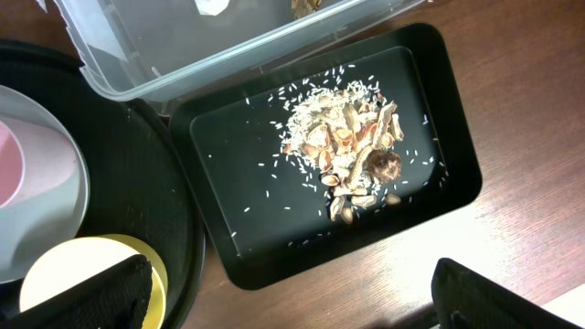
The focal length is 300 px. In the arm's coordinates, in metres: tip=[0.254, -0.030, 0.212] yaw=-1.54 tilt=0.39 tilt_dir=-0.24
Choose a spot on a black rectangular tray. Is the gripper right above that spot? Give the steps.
Black rectangular tray: at (285, 241)
Where the gripper would land: (268, 186)
Error right in the picture: about 0.019 m
Error up in the picture: about -0.062 m
Picture right, in the arm's axes = (cos(yaw), sin(yaw)) = (cos(-1.54), sin(-1.54)) = (0.031, -1.000)
Picture up, in the arm's axes = (-sin(yaw), cos(yaw)) = (1.000, 0.031)
Move = error right * picture right + error up * picture up = 0.019 * (0.031, -1.000) + (-0.062) * (1.000, 0.031) = (-0.061, -0.021) m
Target = tip + move = (0.254, -0.030) + (-0.061, -0.021) = (0.193, -0.051) m
Length of the move = sqrt((-0.061)^2 + (-0.021)^2) = 0.065 m
Lined up (within 0.02 m)? 0.065 >= 0.02, so no
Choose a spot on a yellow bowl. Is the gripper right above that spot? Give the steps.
Yellow bowl: at (84, 256)
Where the gripper would land: (268, 186)
Error right in the picture: about -0.162 m
Error up in the picture: about -0.055 m
Picture right, in the arm's axes = (cos(yaw), sin(yaw)) = (cos(-1.54), sin(-1.54)) = (0.031, -1.000)
Picture up, in the arm's axes = (-sin(yaw), cos(yaw)) = (1.000, 0.031)
Move = error right * picture right + error up * picture up = -0.162 * (0.031, -1.000) + (-0.055) * (1.000, 0.031) = (-0.060, 0.160) m
Target = tip + move = (0.254, -0.030) + (-0.060, 0.160) = (0.194, 0.130) m
Length of the move = sqrt((-0.060)^2 + 0.160^2) = 0.171 m
Lined up (within 0.02 m)? 0.171 >= 0.02, so no
